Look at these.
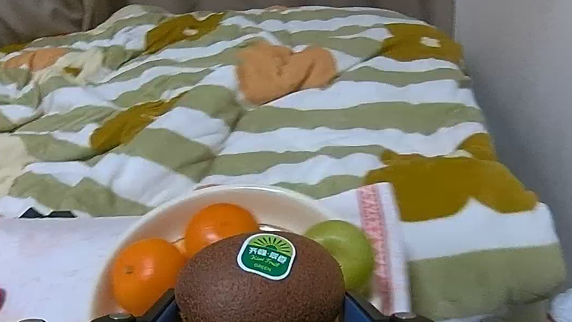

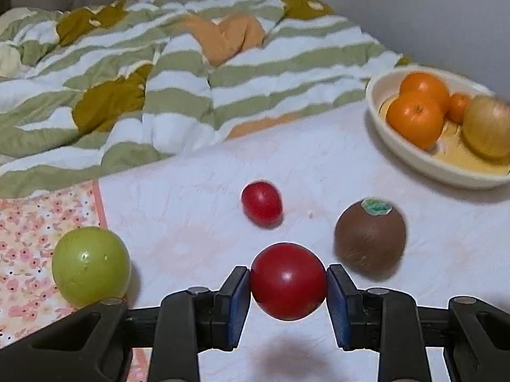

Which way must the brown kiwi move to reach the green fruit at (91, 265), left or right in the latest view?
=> left
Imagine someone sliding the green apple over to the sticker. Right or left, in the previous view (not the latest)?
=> left
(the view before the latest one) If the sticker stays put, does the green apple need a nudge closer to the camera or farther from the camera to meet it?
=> closer
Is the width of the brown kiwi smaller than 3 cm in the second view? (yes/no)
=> No.
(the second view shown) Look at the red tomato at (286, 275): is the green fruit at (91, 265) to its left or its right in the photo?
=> left
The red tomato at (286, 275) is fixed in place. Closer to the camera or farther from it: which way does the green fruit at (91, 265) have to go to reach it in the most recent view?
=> closer
